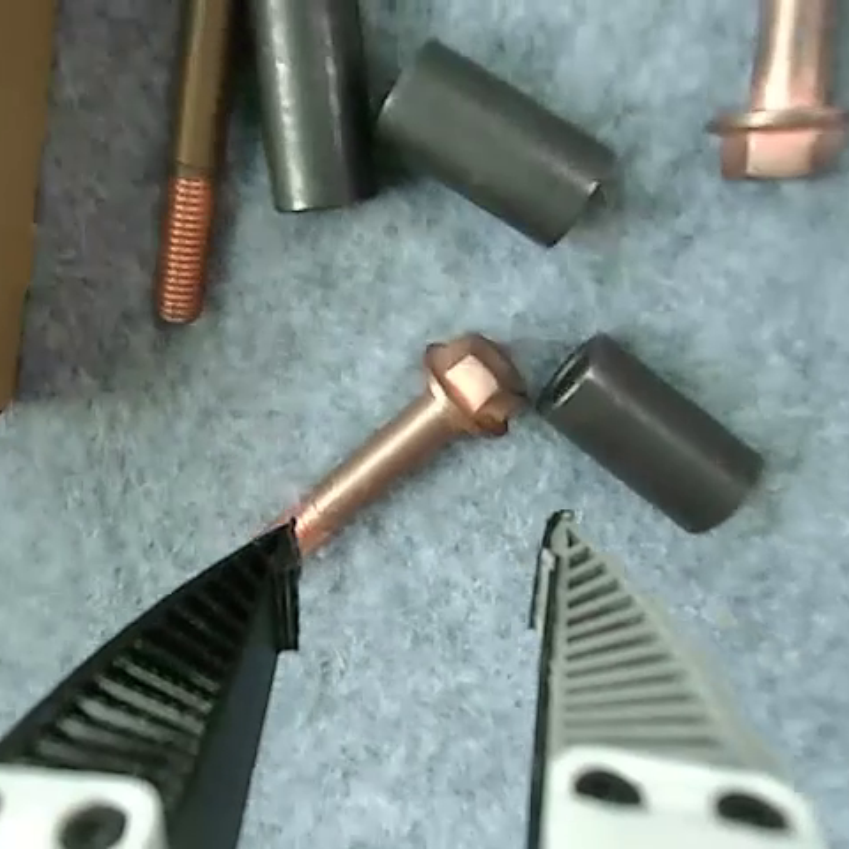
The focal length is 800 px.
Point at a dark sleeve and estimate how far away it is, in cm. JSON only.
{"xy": [651, 435], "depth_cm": 12.9}
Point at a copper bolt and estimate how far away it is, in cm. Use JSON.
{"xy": [395, 450], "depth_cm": 14.5}
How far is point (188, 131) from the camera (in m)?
0.136
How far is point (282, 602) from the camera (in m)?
0.122
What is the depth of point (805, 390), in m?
0.135
